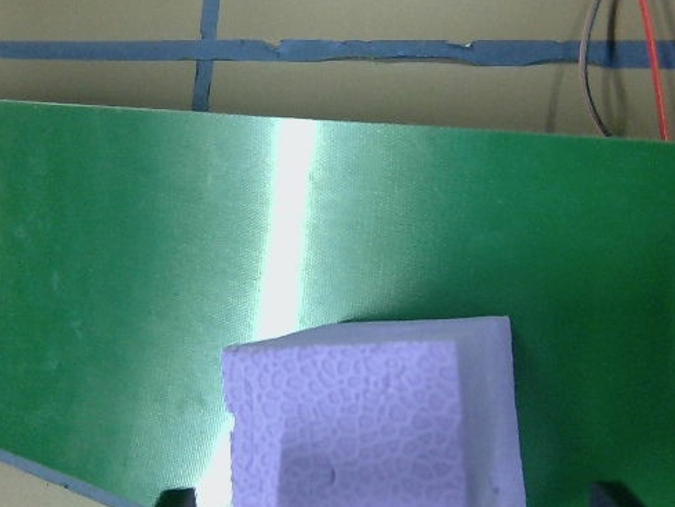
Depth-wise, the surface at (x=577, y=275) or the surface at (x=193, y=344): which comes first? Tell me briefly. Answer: That's the surface at (x=577, y=275).
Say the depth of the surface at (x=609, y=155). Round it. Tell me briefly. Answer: 17 centimeters or so.
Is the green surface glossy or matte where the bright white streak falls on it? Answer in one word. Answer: Glossy
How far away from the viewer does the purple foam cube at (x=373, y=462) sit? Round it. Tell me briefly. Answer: Looks like 14 centimeters.
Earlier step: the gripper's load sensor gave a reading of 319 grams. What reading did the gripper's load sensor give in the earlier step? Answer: 319 grams
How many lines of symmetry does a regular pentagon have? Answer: A regular pentagon has five lines of symmetry.
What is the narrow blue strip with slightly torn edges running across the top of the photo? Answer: It looks like a strip of blue tape.
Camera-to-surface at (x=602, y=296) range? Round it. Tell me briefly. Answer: Roughly 17 centimeters.
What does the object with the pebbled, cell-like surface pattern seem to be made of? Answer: Soft foam
